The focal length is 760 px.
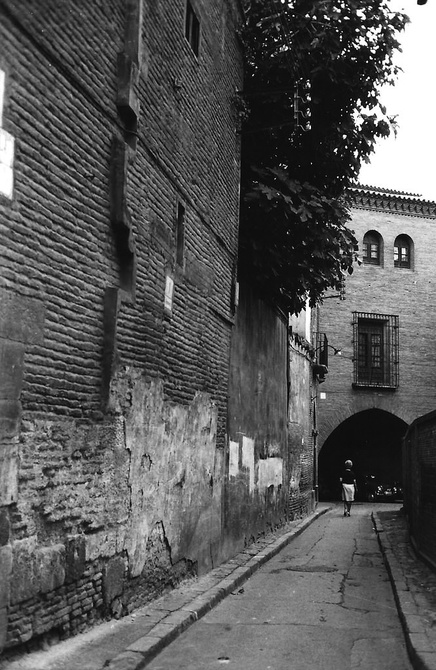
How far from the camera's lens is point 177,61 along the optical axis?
838cm

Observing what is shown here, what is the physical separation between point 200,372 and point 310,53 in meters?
6.12

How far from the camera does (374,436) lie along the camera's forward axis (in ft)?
98.2

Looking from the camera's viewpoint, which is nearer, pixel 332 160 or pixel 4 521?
pixel 4 521

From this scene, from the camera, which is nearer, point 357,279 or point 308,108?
point 308,108

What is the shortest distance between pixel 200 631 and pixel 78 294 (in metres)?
3.27

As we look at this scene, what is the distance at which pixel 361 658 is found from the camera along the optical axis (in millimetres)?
6012

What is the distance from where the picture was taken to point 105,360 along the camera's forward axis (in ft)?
20.8

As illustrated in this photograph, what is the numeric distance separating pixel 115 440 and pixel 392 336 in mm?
23271

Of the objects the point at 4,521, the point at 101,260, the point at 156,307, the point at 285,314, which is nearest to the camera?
the point at 4,521

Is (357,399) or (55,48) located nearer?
(55,48)

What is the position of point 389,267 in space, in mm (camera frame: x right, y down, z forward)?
(6559, -2596, 29078)

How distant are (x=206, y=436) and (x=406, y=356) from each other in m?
20.3

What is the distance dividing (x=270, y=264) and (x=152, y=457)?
19.6 feet

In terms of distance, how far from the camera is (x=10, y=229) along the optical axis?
4.91 meters

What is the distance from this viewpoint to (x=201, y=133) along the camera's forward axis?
9.41 m

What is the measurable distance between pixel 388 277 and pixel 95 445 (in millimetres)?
24320

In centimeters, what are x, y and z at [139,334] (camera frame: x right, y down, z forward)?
(-73, -1, 709)

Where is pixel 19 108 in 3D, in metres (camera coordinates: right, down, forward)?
(-1.32, -1.50, 5.04)

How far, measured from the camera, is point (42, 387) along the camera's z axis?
5328 millimetres

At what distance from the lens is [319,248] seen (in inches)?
504

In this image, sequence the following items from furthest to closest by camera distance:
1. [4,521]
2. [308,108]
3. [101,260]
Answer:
[308,108]
[101,260]
[4,521]

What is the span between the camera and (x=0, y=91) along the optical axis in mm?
4781
